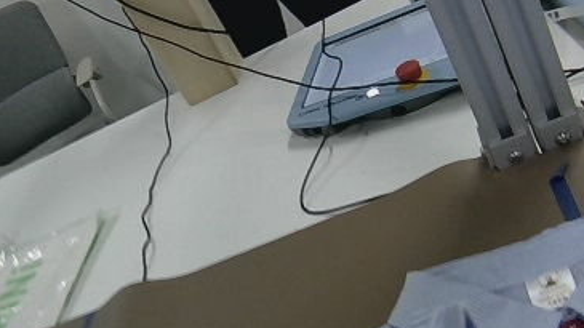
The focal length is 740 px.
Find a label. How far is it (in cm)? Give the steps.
Location: (549, 292)
Endpoints: (529, 298), (575, 283)
Span in pixels = sqrt((575 - 529)^2 + (298 - 283)^2) = 48 px
Real span: about 2.6 cm
Distance = focal length * real span / span in pixels = 740 * 2.6 / 48 = 40.1 cm
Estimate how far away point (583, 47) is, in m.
0.78
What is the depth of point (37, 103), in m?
2.38
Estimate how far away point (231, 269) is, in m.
0.60
